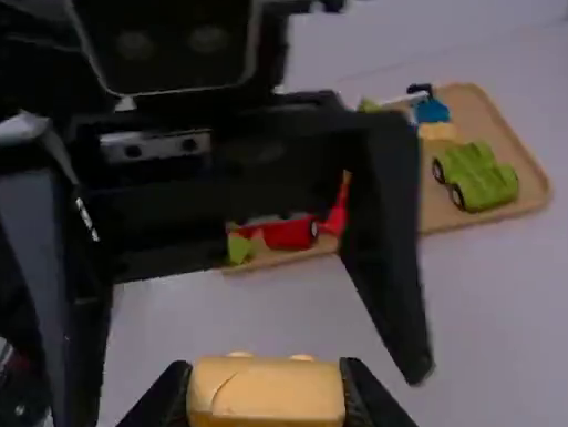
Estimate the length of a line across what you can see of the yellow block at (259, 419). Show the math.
Physical size ~ 2.9 cm
Edge pixels: (189, 417), (344, 422)
Size in the image = sqrt((344 - 189)**2 + (422 - 417)**2) = 155 px
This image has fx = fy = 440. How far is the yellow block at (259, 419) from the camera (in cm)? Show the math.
Distance = focal length * physical size / size in the image = 440 * 2.9 / 155 = 8.2 cm
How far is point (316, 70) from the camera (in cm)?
75.3
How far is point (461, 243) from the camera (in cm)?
43.7
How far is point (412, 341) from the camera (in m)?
0.12
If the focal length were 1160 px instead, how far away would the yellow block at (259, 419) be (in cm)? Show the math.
Distance = focal length * physical size / size in the image = 1160 * 2.9 / 155 = 21.7 cm
